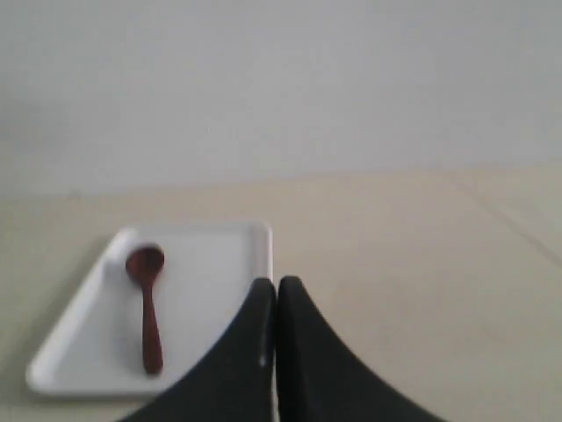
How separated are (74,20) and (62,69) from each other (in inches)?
2.66

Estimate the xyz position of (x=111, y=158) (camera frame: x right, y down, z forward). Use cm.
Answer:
(-25.3, -5.1, 65.5)

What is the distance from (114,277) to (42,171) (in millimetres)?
280

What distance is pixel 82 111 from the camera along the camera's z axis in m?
0.616

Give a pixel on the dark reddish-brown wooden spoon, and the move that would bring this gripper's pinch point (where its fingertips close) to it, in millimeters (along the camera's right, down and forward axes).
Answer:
(148,322), offset (-119, 87, 281)

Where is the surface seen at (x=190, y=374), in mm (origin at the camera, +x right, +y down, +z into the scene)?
(-15, 30, 72)

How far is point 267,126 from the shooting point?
0.658 m

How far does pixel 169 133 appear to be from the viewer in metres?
0.646

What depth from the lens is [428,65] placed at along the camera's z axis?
640mm

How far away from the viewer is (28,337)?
1.284 feet

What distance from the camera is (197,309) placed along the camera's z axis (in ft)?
1.385

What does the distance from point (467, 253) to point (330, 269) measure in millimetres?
163

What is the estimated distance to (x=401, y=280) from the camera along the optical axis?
1.496 ft

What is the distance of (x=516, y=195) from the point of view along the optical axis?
639 mm

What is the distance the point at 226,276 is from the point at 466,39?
47.9cm

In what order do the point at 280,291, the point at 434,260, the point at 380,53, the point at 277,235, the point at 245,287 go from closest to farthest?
the point at 280,291
the point at 245,287
the point at 434,260
the point at 277,235
the point at 380,53

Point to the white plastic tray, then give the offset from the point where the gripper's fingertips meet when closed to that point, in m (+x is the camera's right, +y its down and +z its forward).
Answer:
[215, 264], offset (-0.072, 0.049, 0.371)

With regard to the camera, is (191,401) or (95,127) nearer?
(191,401)

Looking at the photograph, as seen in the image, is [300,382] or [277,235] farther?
[277,235]
